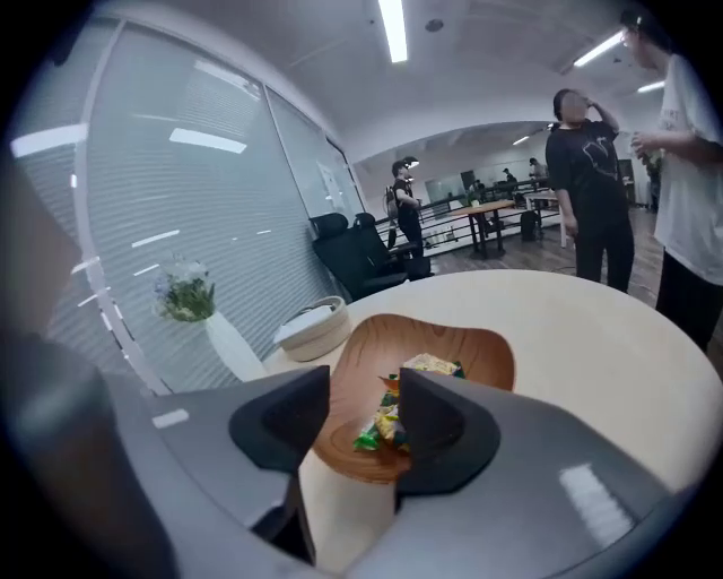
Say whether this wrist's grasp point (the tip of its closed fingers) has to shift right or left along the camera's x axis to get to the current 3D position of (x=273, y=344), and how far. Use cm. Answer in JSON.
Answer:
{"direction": "left", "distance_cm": 36.4}

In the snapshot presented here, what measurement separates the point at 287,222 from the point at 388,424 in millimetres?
997

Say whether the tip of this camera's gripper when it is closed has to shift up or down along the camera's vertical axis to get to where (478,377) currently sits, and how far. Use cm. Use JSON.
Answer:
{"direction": "down", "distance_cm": 6.3}

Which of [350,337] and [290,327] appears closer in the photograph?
[350,337]

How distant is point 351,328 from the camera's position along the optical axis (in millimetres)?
472

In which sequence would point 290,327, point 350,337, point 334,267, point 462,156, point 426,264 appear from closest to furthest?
1. point 350,337
2. point 290,327
3. point 334,267
4. point 426,264
5. point 462,156

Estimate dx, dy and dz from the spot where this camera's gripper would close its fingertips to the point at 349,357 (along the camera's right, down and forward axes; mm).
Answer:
(-17, 69, 165)

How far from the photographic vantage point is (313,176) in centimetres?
126.9

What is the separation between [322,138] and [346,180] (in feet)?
2.238

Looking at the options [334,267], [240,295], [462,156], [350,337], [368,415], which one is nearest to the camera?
[368,415]

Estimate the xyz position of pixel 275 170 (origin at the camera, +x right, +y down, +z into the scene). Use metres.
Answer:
(-0.530, -0.682, 0.834)

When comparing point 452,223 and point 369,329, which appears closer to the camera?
point 369,329

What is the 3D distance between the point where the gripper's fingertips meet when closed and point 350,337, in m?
0.185

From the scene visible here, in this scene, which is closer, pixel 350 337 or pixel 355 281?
pixel 350 337

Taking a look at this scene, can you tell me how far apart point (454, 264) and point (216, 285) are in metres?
2.710

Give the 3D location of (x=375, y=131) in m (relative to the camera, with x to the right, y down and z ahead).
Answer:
(0.200, -2.702, 2.406)

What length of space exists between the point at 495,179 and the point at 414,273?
137.97 inches

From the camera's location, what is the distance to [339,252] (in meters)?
1.129

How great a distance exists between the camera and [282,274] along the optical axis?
2.557ft

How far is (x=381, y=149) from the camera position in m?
2.525

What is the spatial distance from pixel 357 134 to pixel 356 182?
36.81 inches

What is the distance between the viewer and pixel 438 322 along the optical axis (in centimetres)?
36.1

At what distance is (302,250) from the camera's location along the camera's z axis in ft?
3.145

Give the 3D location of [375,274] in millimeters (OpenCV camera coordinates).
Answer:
(94, -89, 1402)

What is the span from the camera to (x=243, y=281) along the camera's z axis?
1.874 ft

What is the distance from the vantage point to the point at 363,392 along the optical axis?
0.793 feet

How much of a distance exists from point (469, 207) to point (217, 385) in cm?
327.9
